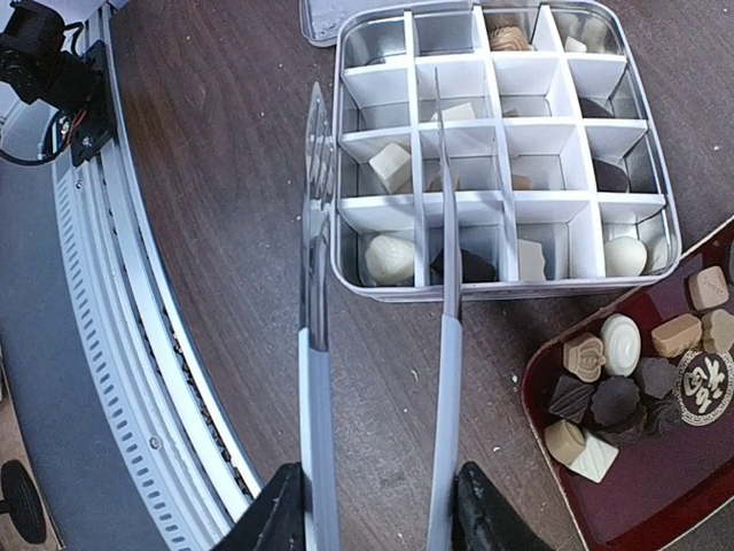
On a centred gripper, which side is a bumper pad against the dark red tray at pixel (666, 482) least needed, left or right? left
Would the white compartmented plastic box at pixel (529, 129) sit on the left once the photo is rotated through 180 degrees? yes
